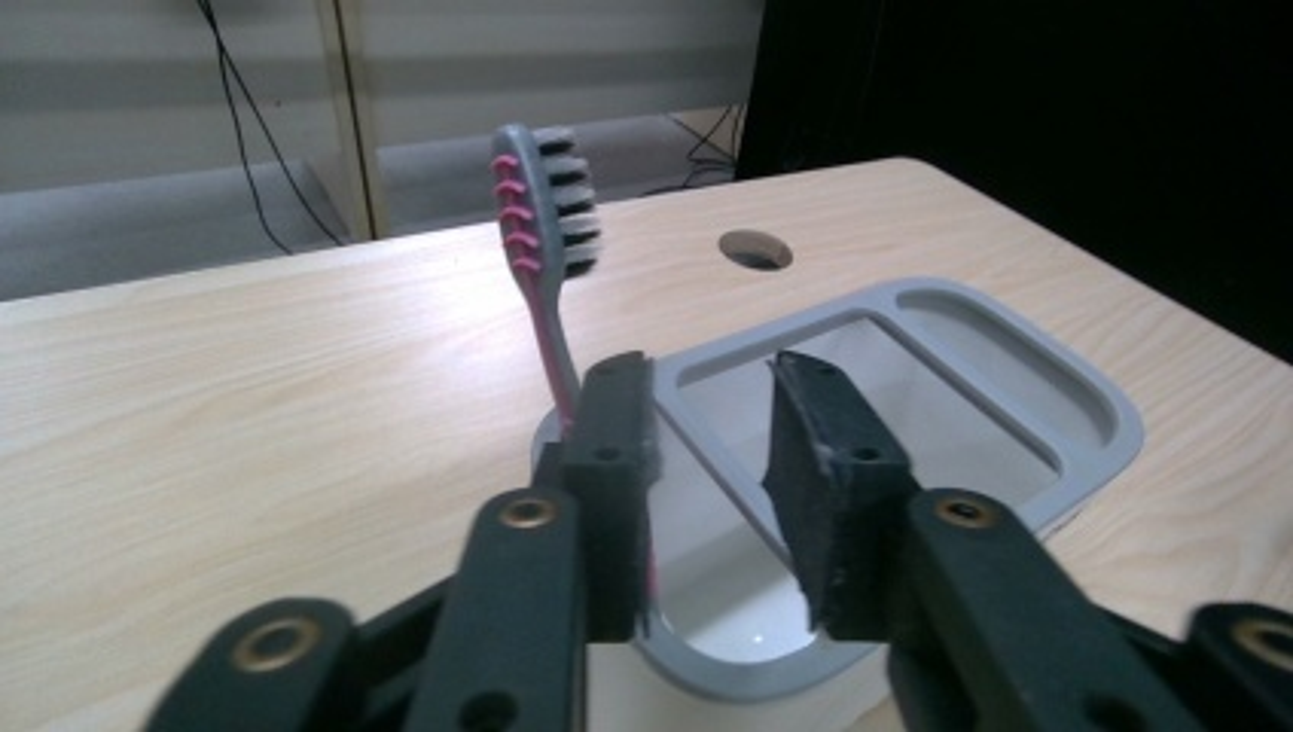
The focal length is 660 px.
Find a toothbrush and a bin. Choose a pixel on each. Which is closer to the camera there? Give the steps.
Toothbrush: at (547, 230), depth ≈ 13.3 cm
Bin: at (1065, 391), depth ≈ 17.9 cm
Compare the depths: 13.3 < 17.9
Closer to the camera: toothbrush
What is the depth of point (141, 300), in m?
0.32
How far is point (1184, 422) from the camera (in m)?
0.35
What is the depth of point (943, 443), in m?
0.19
